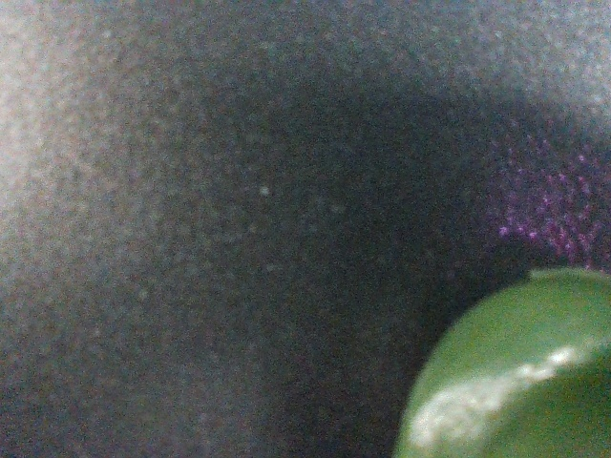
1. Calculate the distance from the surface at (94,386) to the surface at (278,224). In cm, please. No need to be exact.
Approx. 3 centimeters
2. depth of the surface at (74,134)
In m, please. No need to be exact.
Approx. 0.06 meters
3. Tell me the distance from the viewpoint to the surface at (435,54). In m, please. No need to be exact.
Approx. 0.06 meters
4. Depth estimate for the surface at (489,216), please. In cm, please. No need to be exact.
Approx. 6 centimeters
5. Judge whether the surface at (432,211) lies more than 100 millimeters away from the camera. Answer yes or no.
No
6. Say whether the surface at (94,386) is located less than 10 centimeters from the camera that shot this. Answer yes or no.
Yes
